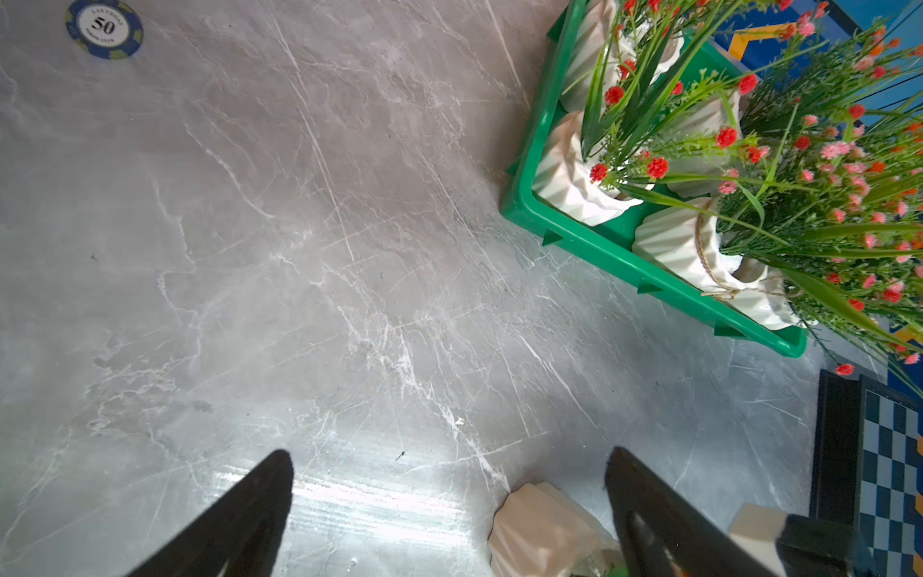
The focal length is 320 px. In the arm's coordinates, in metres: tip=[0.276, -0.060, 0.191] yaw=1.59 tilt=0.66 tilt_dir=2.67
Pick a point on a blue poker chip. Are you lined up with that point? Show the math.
Blue poker chip: at (104, 22)
Where the gripper would land, going straight down: (376, 374)
Gap right in the image ≈ -0.187 m
Gap up in the image ≈ 0.231 m
Image right, in the arm's axes = (cos(yaw), sin(yaw)) = (cos(1.59), sin(1.59)) = (-0.019, 1.000)
Image up, in the arm's axes = (-sin(yaw), cos(yaw)) = (-1.000, -0.019)
Move = gap right × image right + gap up × image up = -0.187 × (-0.019, 1.000) + 0.231 × (-1.000, -0.019) = (-0.227, -0.191) m
Goal = tip + move = (0.276, -0.060) + (-0.227, -0.191) = (0.049, -0.251) m
Distance to move = √((-0.227)² + (-0.191)²) = 0.297 m
Lined up (within 0.02 m)? 0.297 ≥ 0.02, so no
